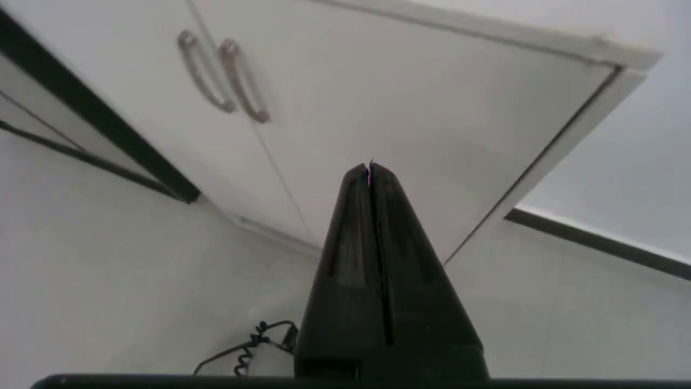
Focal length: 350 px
From where the picture was taken, the spot at pixel x=224, y=367 is about 86.3 centimetres away.
